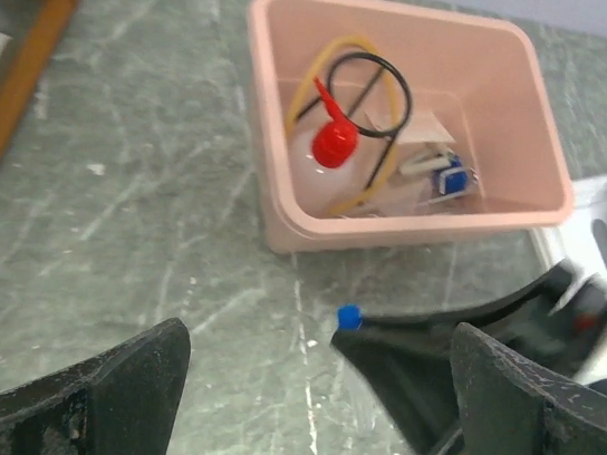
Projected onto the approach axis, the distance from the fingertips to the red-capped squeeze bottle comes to 238 millimetres.
